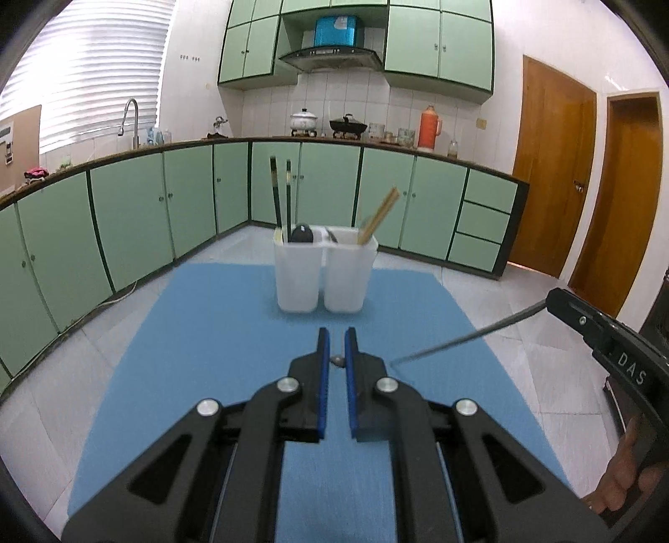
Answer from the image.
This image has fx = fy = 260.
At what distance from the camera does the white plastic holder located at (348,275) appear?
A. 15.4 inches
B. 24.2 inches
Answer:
A.
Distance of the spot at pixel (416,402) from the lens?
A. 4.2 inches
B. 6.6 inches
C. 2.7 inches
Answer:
C.
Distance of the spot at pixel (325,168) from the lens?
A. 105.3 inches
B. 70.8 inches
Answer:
B.
